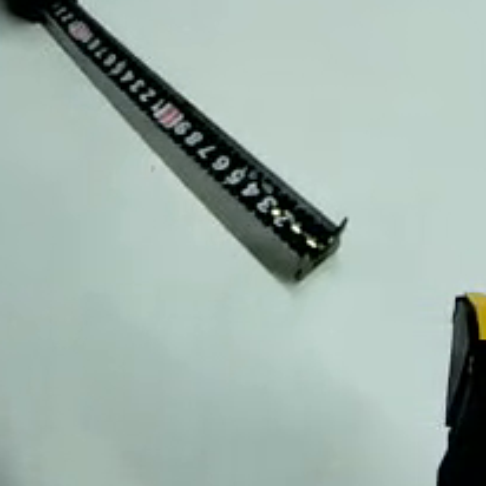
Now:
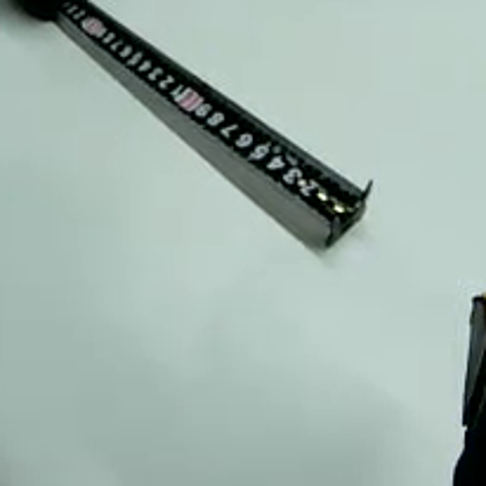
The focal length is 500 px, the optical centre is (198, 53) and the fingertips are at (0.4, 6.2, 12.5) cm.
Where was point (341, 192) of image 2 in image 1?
[315, 225]
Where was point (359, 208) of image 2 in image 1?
[332, 244]
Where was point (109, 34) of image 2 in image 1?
[95, 40]
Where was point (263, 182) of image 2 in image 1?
[236, 209]
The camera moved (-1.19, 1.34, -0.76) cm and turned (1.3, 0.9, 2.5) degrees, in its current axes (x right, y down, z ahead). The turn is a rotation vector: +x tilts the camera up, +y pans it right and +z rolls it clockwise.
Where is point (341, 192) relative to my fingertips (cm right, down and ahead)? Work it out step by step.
Same point in image 1: (315, 225)
Lens distortion: noticeable, but triangulation still works here
Without the rotation = (315, 225) rotated by (-1.3, -0.9, -2.5) degrees = (315, 232)
Disparity in y = 232 - 192 = 40 px
Pixels from centre = 232 - 53 = 179 px
Depth = (focal length × move down - pixels from centre × move ahead) / disparity = (500 × 1.34 - 179 × (-0.76)) / 40 = (670 - (-136.04)) / 40 = 806.04 / 40 = 20.2 cm
Right of the camera ≈ 6.1 cm
Down from the camera ≈ 5.9 cm
From the fingertips = (right, down, depth) - fingertips = (6.1, 5.9, 20.2) - (0.4, 6.2, 12.5) = (5.7, -0.3, 7.7) cm
Between the fingers? no
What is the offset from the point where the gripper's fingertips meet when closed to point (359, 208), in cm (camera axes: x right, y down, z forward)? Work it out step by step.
Same point in image 1: (332, 244)
Lens distortion: noticeable, but triangulation still works here
Without the rotation = (332, 244) rotated by (-1.3, -0.9, -2.5) degrees = (333, 250)
Disparity in y = 250 - 208 = 42 px
Pixels from centre = 250 - 53 = 197 px
Depth = (focal length × move down - pixels from centre × move ahead) / disparity = (500 × 1.34 - 197 × (-0.76)) / 42 = (670 - (-149.72)) / 42 = 819.72 / 42 = 19.5 cm
Right of the camera ≈ 6.8 cm
Down from the camera ≈ 6.5 cm
From the fingertips = (right, down, depth) - fingertips = (6.8, 6.5, 19.5) - (0.4, 6.2, 12.5) = (6.4, 0.3, 7.0) cm
Between the fingers? no
